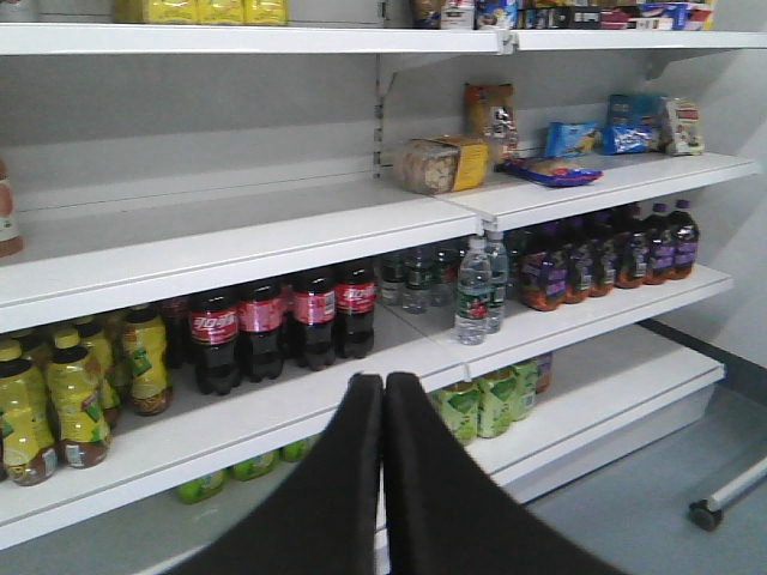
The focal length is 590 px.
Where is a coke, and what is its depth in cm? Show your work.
Pixel: (213, 330)
Edges: (193, 343), (235, 340)
Size in the image = sqrt((235 - 193)^2 + (343 - 340)^2) = 42 px
Actual size ≈ 6.7 cm
Distance from the camera = focal length * actual size / size in the image = 590 * 6.7 / 42 = 94.1 cm
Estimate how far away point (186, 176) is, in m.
1.08
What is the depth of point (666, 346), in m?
1.74
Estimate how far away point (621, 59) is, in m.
1.58
